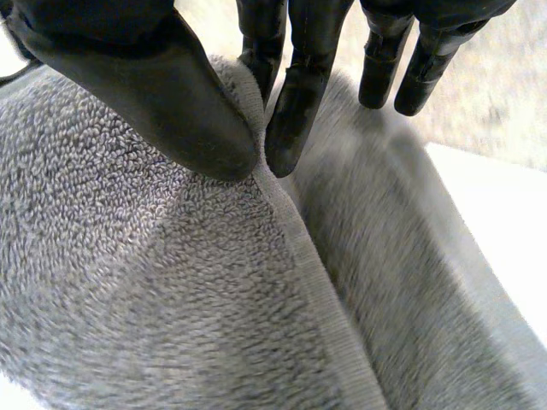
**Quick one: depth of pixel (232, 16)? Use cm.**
76.4 centimetres

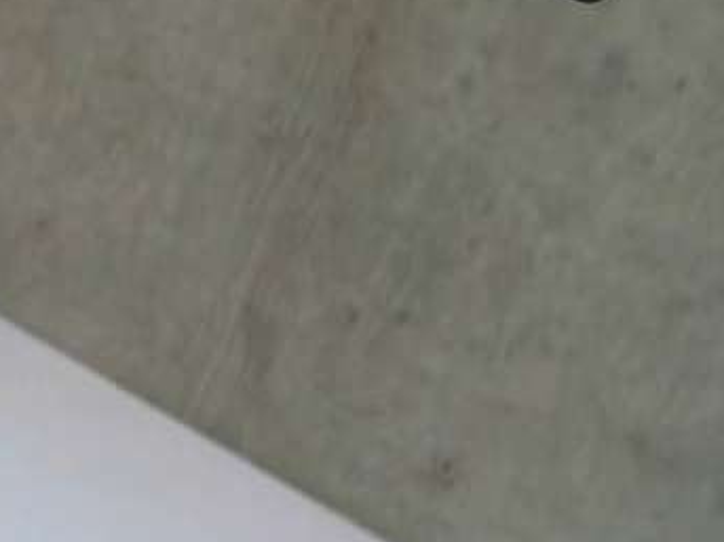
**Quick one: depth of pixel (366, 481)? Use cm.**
68.1 centimetres

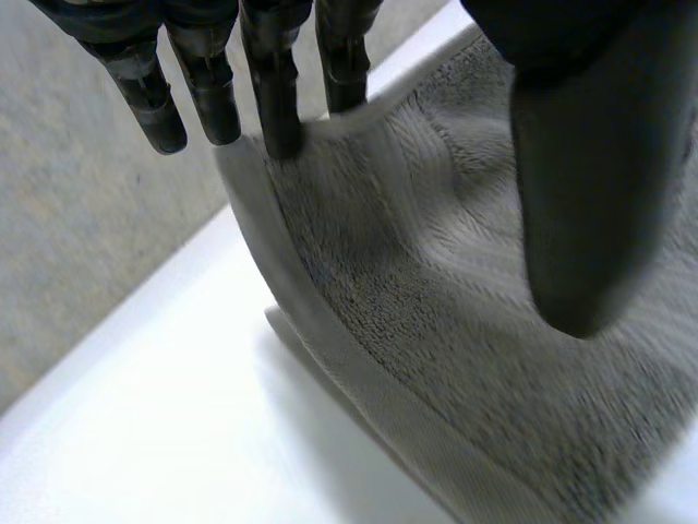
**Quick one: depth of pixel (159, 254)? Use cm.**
57.2 centimetres

